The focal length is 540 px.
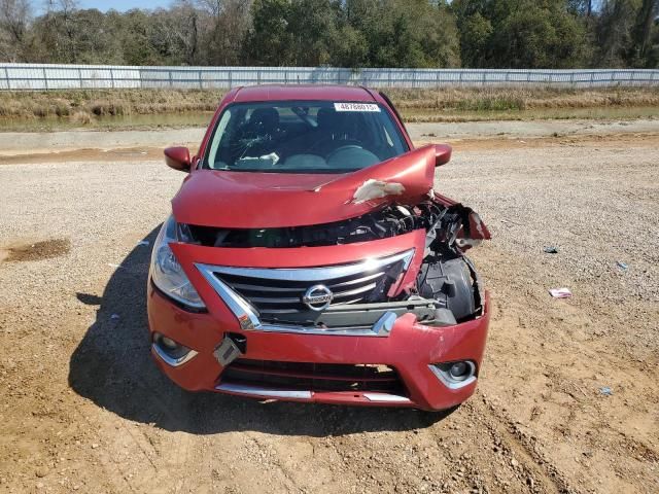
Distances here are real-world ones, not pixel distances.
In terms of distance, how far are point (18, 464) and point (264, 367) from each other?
4.29ft

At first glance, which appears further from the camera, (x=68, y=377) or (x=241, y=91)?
(x=241, y=91)

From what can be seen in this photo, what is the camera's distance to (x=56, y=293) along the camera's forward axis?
15.2 feet

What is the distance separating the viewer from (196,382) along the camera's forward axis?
2.79m

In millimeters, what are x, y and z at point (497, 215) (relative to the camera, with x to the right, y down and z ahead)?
(2315, -432, 7387)

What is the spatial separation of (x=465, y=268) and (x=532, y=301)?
71.4 inches

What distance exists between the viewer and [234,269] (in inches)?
105

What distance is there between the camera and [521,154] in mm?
13195

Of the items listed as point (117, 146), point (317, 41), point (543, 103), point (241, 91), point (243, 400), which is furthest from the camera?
point (317, 41)

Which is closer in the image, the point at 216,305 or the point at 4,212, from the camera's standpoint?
the point at 216,305

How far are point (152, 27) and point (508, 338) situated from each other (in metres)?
53.9

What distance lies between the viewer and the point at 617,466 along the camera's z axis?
2752 mm

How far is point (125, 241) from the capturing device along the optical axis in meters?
6.09

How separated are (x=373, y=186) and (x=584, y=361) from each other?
2.01 meters

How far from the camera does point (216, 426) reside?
299 cm

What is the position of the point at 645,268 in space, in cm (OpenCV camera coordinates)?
(321, 21, 546)

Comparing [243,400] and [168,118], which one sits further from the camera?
[168,118]

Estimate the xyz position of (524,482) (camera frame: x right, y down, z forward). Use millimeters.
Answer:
(963, 1162, 2652)

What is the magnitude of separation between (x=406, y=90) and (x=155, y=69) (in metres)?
15.5

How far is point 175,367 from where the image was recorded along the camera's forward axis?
2.83 metres

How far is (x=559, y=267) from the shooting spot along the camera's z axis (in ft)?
17.9

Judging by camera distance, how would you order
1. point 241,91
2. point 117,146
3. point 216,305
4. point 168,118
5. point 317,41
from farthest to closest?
point 317,41 > point 168,118 > point 117,146 > point 241,91 > point 216,305

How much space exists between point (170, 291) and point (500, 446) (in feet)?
6.39
